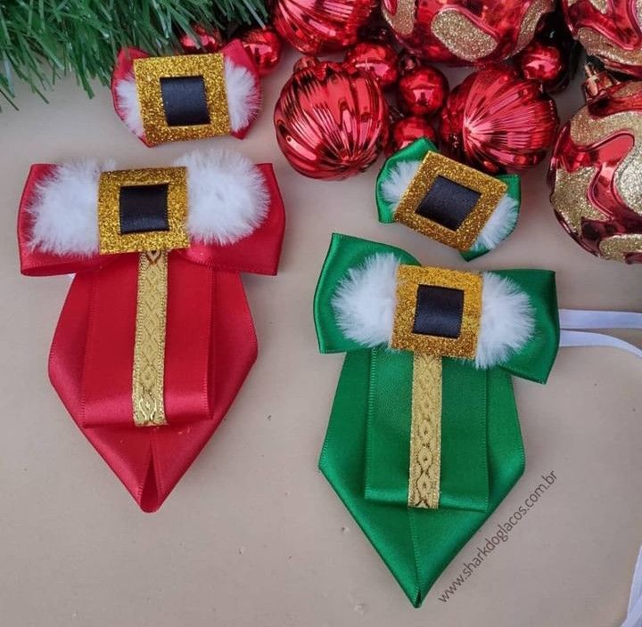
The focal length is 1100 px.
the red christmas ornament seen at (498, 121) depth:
40.3 cm
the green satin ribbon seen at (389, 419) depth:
42.3 cm
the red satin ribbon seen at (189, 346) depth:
41.5 cm
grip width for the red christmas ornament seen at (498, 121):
4.3 cm
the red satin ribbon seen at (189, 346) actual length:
13.2 cm
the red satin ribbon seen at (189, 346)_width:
9.4 cm
